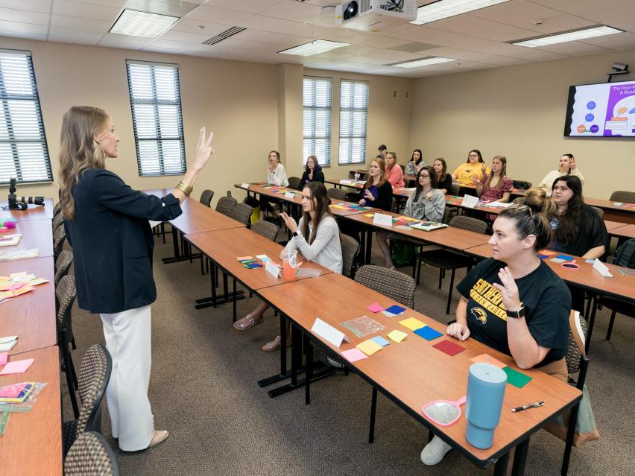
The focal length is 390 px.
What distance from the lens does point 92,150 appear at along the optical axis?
1.68 meters

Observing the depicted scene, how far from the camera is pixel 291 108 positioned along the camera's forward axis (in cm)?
815

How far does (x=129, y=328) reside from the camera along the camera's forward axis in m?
1.85

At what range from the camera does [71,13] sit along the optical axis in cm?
434

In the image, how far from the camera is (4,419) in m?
1.30

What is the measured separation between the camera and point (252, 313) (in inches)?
136

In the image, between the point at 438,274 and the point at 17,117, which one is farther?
the point at 17,117

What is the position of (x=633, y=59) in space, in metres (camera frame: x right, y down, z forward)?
(5.17, -2.92, 6.50)

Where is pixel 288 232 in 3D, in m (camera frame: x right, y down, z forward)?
(-0.49, -0.09, 6.39)

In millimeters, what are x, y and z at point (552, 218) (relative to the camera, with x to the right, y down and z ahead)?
(2039, -168, 3429)

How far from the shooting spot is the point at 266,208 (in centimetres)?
699

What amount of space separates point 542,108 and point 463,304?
7413mm

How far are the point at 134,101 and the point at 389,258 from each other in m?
5.30

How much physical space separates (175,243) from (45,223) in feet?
4.95

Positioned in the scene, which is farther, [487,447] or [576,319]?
[576,319]

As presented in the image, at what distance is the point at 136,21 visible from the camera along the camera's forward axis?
4.83 meters

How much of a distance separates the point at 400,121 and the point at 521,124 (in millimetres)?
3172

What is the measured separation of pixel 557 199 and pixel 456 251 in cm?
92

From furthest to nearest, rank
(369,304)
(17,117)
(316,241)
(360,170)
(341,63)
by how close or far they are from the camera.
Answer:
1. (360,170)
2. (341,63)
3. (17,117)
4. (316,241)
5. (369,304)

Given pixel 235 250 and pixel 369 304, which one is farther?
pixel 235 250

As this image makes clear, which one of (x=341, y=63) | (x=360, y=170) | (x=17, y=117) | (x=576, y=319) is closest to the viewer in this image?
(x=576, y=319)

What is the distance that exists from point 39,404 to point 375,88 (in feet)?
32.4

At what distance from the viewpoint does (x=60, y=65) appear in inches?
236
